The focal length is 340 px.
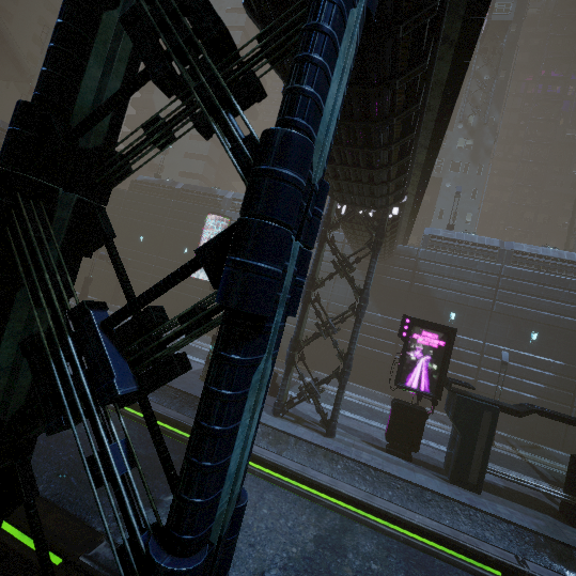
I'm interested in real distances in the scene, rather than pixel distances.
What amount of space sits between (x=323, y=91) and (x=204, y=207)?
3255 cm

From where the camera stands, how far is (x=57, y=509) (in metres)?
7.77

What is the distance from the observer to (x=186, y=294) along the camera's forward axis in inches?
1299

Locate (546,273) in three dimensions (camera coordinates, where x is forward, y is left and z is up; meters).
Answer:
(25.79, -19.13, 1.21)

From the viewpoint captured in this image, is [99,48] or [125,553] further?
[99,48]

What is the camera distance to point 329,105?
8.99 feet

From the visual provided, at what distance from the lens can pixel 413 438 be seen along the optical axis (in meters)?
15.2

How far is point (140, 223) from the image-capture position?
35.1 metres

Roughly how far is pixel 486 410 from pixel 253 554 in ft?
33.6

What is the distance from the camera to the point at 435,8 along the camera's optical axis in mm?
5338

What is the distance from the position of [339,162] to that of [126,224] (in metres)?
31.1

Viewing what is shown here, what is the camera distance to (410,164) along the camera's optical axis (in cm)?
1256

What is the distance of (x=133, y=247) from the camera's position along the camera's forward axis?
35.3m

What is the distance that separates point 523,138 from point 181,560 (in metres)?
79.3

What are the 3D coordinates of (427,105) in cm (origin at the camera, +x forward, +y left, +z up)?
(1005, -416, 548)

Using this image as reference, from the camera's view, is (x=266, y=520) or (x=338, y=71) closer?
(x=338, y=71)

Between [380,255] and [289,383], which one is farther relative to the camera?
[380,255]

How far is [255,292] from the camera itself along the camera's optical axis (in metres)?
2.32

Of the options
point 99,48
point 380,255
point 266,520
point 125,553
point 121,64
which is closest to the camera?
point 125,553

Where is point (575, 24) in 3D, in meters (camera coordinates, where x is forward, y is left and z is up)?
(61.21, -52.22, 48.19)

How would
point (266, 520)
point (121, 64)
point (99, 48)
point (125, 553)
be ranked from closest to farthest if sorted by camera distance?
point (125, 553) < point (99, 48) < point (121, 64) < point (266, 520)

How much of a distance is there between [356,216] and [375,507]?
12.0 meters

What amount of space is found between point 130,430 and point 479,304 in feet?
81.1
